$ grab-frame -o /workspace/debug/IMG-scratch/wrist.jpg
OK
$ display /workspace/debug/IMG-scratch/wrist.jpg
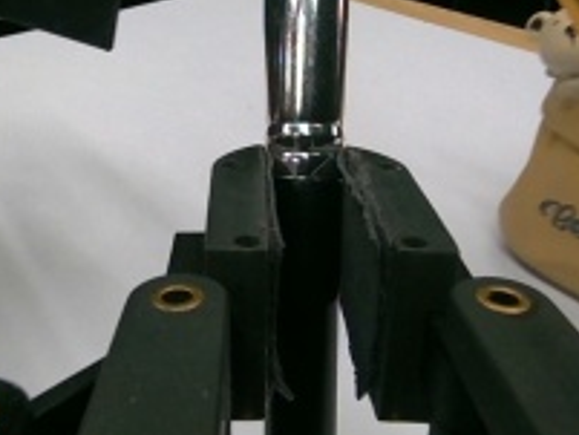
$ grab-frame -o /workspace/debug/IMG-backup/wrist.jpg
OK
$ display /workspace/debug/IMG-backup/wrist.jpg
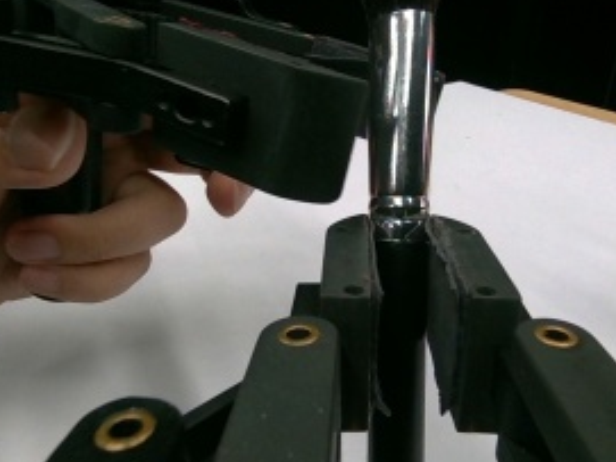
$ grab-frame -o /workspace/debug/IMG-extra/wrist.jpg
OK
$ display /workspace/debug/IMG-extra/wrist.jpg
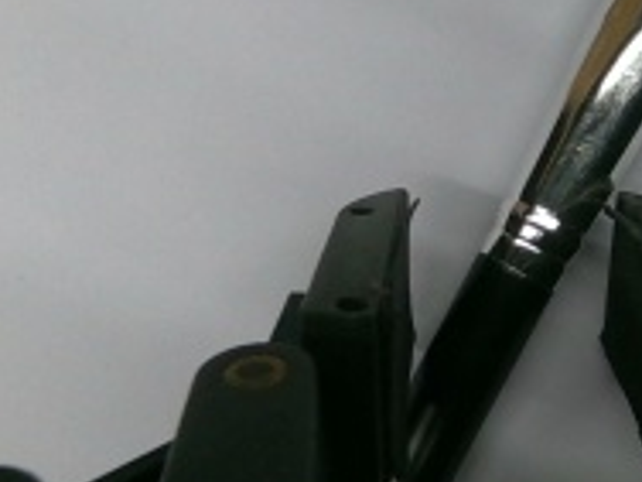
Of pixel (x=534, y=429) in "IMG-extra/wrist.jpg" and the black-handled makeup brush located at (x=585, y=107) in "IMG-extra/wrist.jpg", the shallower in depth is the black-handled makeup brush located at (x=585, y=107) in "IMG-extra/wrist.jpg".
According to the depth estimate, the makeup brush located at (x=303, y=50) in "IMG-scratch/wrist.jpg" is 85 millimeters from the camera.
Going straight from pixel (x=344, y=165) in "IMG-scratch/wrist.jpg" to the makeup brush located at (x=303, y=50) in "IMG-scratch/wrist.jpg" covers 17 millimeters.
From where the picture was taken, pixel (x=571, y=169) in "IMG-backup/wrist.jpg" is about 355 millimeters away.
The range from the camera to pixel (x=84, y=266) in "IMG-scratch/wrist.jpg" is 253 millimeters.
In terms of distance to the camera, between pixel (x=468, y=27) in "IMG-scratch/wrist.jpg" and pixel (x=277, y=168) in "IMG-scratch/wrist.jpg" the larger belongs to pixel (x=468, y=27) in "IMG-scratch/wrist.jpg".
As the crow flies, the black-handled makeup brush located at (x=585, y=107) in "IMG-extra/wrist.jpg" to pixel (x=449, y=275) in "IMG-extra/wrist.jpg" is 37 millimeters.
